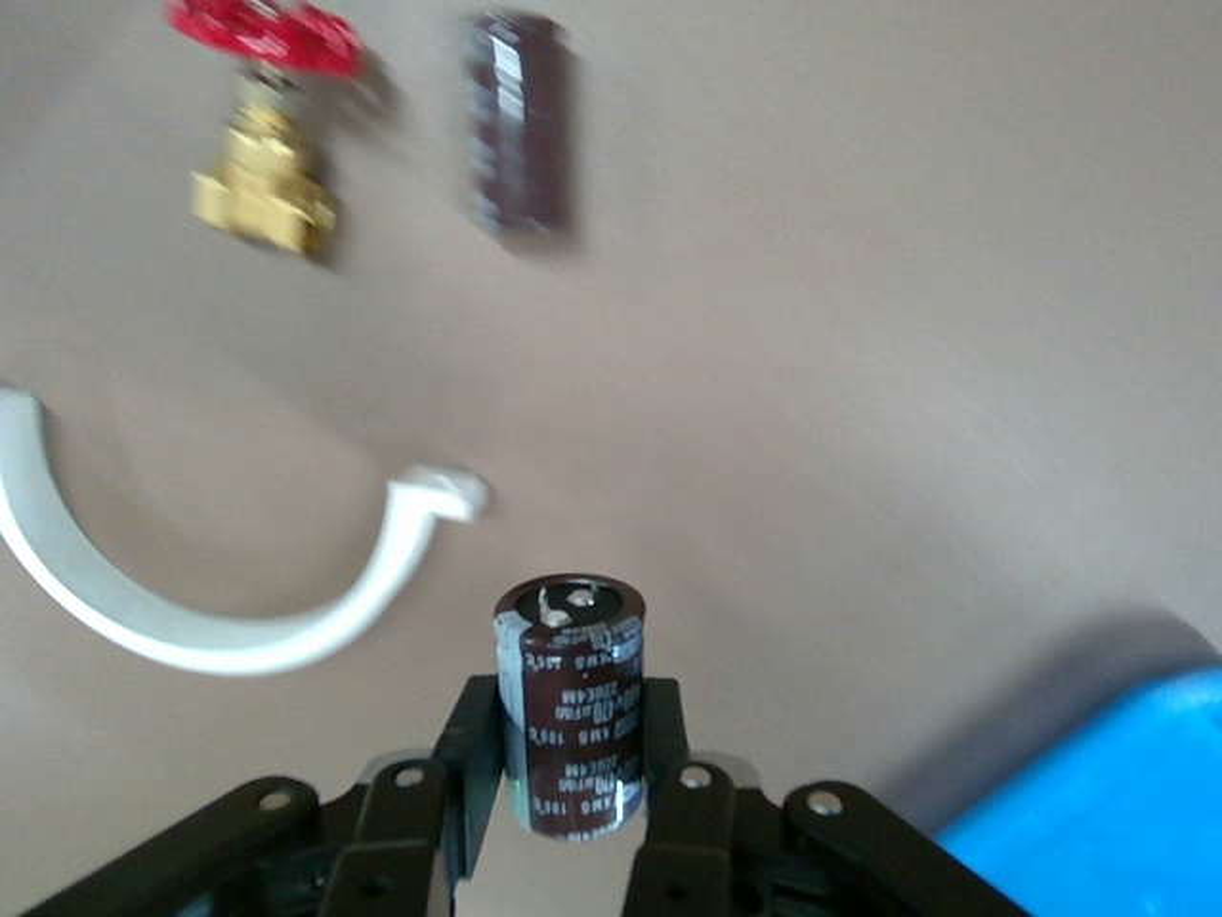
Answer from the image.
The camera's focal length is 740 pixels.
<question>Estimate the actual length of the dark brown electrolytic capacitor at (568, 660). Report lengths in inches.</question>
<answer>2.1</answer>
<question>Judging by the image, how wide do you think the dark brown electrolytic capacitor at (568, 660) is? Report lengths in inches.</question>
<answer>1.1</answer>
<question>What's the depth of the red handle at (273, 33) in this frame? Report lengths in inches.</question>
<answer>8.1</answer>
